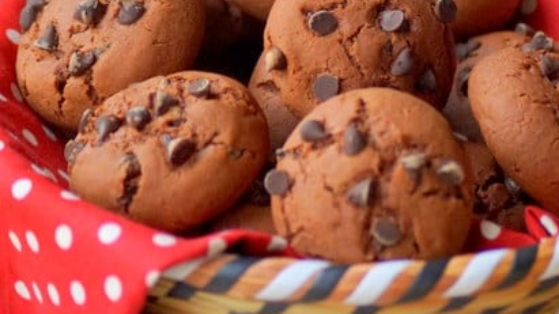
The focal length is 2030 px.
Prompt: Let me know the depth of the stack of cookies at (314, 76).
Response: About 53.4 centimetres.

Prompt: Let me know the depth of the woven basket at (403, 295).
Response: About 47.3 centimetres.

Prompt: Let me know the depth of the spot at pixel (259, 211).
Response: About 51.9 centimetres.

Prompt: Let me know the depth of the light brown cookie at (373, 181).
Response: About 49.1 centimetres.

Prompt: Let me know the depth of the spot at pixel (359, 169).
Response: About 49.3 centimetres.

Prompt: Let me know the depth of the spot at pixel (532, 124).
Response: About 52.6 centimetres.

